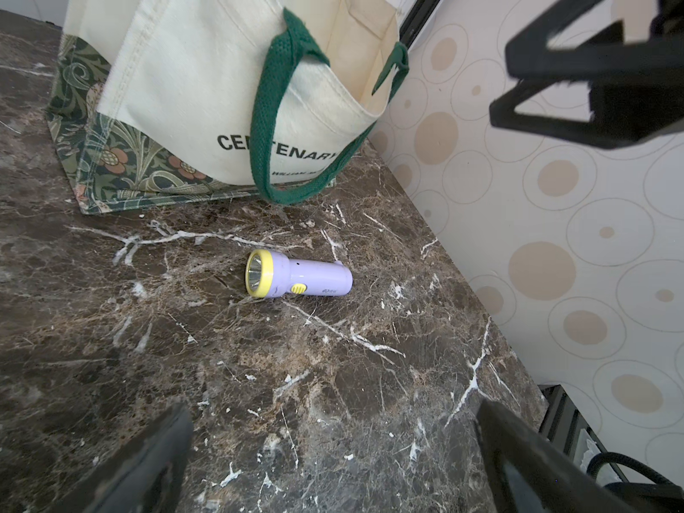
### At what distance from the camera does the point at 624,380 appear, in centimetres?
49.1 centimetres.

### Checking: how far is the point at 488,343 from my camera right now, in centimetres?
49.4 centimetres.

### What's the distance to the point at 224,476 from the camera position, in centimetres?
20.6 centimetres.

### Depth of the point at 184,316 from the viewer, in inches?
9.8 inches.

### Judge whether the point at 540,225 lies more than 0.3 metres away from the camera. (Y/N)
Y.

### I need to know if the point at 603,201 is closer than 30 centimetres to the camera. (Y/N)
N.

